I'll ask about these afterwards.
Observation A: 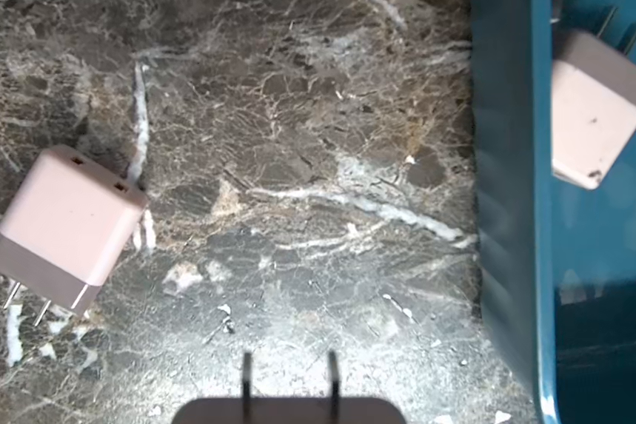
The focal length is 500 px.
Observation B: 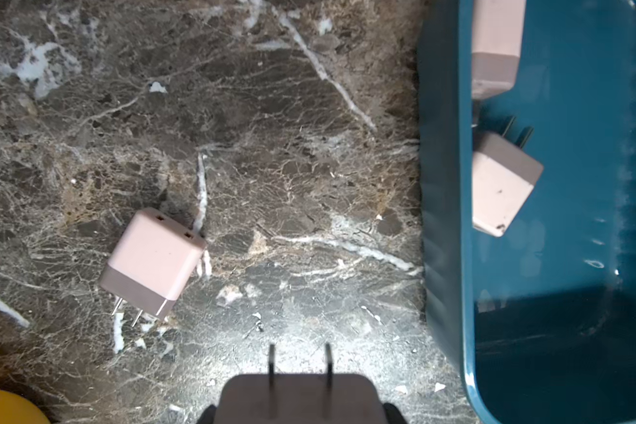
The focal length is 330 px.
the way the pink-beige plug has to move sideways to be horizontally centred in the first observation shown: right.
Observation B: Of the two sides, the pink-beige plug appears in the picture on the left.
